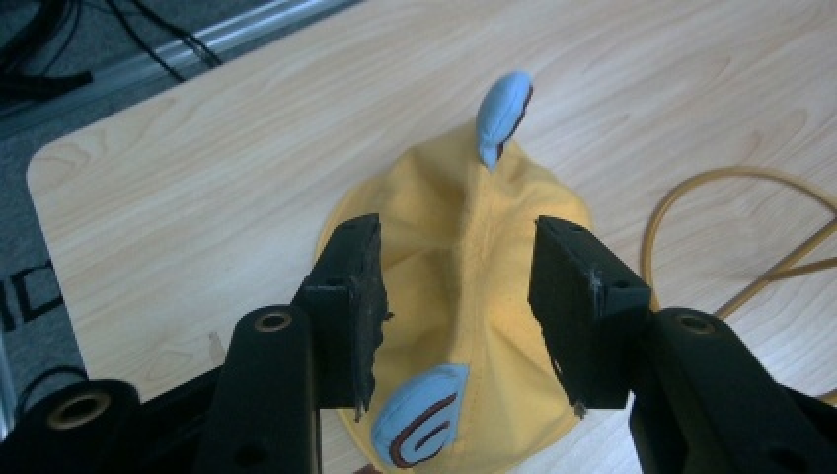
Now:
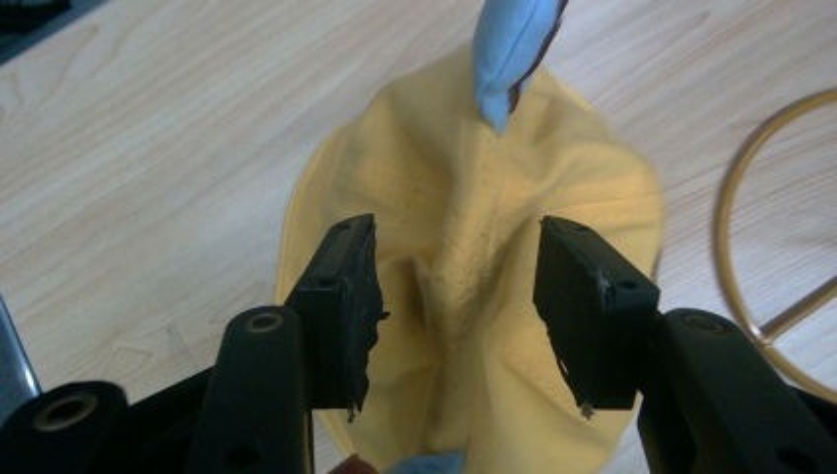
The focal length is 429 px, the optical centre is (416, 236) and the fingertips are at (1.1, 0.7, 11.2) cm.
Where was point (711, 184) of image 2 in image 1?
[637, 232]
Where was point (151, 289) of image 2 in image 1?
[198, 301]
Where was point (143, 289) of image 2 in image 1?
[191, 301]
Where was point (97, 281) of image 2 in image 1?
[152, 294]
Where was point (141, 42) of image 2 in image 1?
[209, 111]
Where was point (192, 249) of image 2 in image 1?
[236, 271]
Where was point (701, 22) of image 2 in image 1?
[624, 121]
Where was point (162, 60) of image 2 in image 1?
[225, 125]
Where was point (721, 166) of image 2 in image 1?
[643, 220]
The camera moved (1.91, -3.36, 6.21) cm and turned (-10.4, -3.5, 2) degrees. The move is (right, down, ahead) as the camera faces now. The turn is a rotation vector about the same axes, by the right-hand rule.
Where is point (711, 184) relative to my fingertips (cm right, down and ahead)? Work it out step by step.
In image 1: (637, 232)
Lens distortion: small
Corrected for the turn = (637, 232) rotated by (10.4, 3.5, -2) degrees = (675, 143)
Parallax in y = 143 - 184 = -41 px
Pixels from centre = 143 - 236 = -93 px
Depth = (focal length · move down - pixels from centre · move ahead) / parallax = (429 · (-3.36) - (-93) · 6.21) / (-41) = (-1441.44 - (-577.53)) / (-41) = -863.91 / (-41) = 21.1 cm
Right of the camera ≈ 14.7 cm
Down from the camera ≈ -2.6 cm
From the fingertips = (right, down, depth) - fingertips = (14.7, -2.6, 21.1) - (1.1, 0.7, 11.2) = (13.6, -3.3, 9.9) cm
If I closed now, would that point be between the fingertips? no
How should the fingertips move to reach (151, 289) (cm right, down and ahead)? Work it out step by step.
In image 1: (198, 301)
Lens distortion: small
Corrected for the turn = (198, 301) rotated by (10.4, 3.5, -2) degrees = (233, 229)
Parallax in x = 233 - 151 = 82 px
Pixels from centre = 233 - 416 = -183 px
Depth = (focal length · move right - pixels from centre · move ahead) / parallax = (429 · 1.91 - (-183) · 6.21) / 82 = (819.39 - (-1136.43)) / 82 = 1955.82 / 82 = 23.9 cm
Right of the camera = (x - centre x) · depth / focal length = (151 - 416) · 23.9 / 429 = -14.8 cm
Down from the camera = (y - centre y) · depth / focal length = (289 - 236) · 23.9 / 429 = 3.0 cm
From the fingertips = (right, down, depth) - fingertips = (-14.8, 3.0, 23.9) - (1.1, 0.7, 11.2) = (-15.9, 2.3, 12.7) cm
If I closed now, would that point be between the fingertips? no
